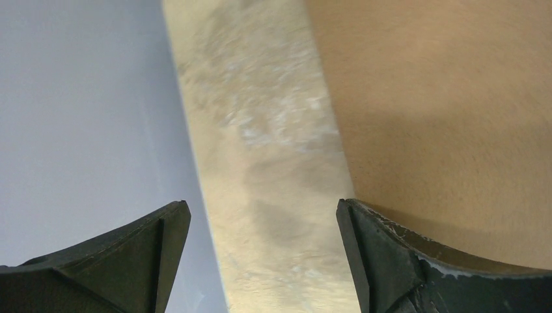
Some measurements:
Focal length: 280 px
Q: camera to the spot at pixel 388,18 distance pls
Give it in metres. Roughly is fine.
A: 0.12
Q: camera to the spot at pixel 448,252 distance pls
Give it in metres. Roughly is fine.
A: 0.08
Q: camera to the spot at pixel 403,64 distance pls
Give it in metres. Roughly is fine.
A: 0.12
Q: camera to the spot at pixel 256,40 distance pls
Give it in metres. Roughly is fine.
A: 0.16
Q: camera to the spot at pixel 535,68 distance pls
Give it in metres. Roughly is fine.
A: 0.10
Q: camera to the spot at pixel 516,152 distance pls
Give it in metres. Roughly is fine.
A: 0.11
